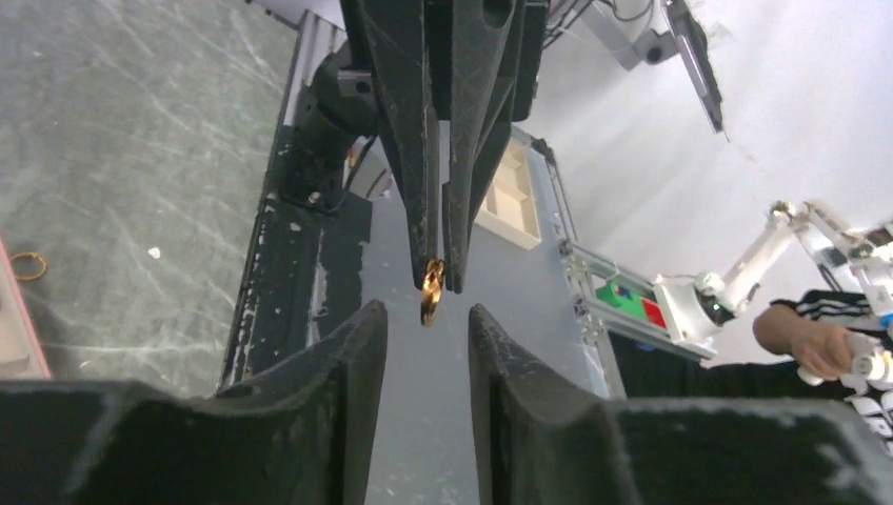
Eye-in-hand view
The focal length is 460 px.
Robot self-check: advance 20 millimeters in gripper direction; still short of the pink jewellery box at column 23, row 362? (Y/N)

Y

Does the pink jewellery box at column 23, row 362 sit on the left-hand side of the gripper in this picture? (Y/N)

Y

